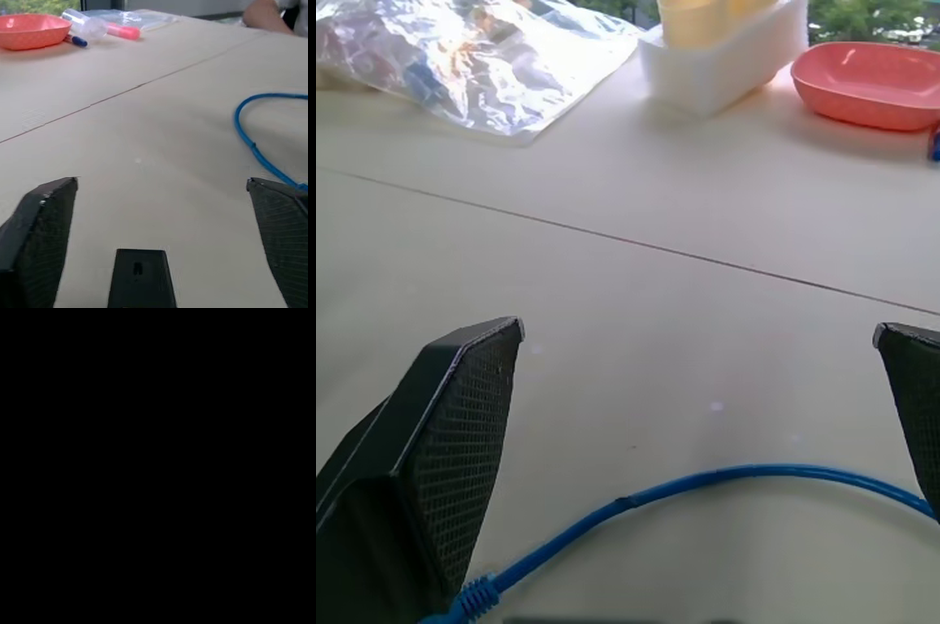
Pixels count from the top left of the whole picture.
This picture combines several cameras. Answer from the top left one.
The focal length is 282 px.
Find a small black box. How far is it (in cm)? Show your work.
Location: (141, 293)
Opposite edges: (109, 292), (173, 292)
Apparent span = 173 - 109 = 64 px
True span ≈ 2.4 cm
Depth = focal length · true span / apparent span = 282 · 2.4 / 64 = 10.6 cm
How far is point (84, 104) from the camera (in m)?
0.31
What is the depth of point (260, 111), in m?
0.31
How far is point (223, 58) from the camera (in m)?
0.47
